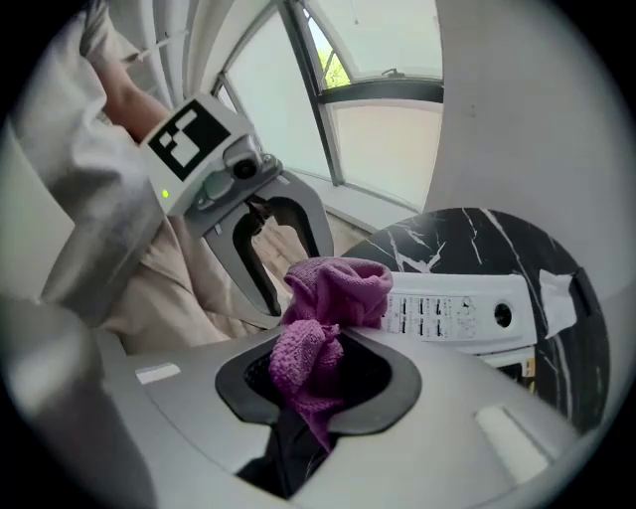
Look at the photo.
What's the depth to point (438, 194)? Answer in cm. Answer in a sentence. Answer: The camera sees point (438, 194) at a depth of 51.9 cm.
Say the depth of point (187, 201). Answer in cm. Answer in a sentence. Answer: Seen from the camera, point (187, 201) lies at a depth of 9.7 cm.
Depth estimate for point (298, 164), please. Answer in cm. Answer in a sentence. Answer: The range from the camera to point (298, 164) is 179.9 cm.
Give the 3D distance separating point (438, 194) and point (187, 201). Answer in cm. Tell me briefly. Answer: Straight-line distance, point (438, 194) to point (187, 201): 77.6 cm.
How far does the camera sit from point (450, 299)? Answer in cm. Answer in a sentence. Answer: From the viewpoint of this photo, point (450, 299) is 10.3 cm away.
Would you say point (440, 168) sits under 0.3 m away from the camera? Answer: Nope
